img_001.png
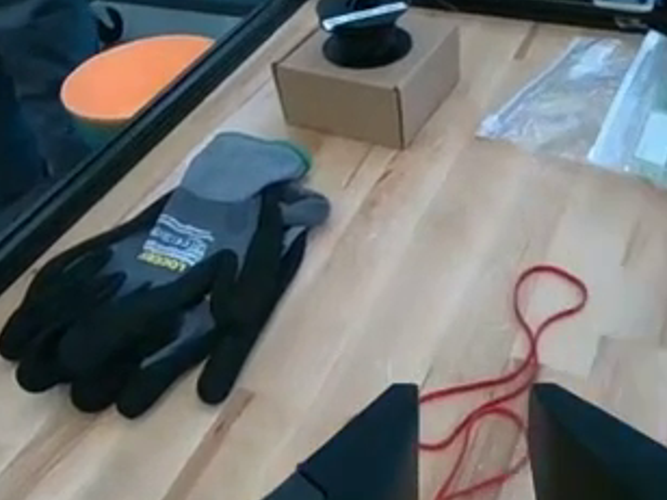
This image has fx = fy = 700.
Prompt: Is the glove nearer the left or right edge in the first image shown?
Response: left

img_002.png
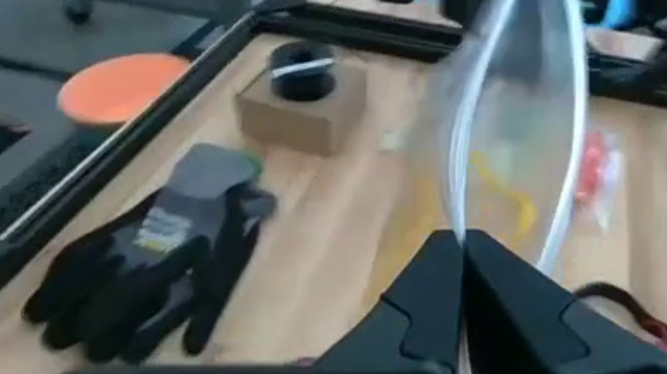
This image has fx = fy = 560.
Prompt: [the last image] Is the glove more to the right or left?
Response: left

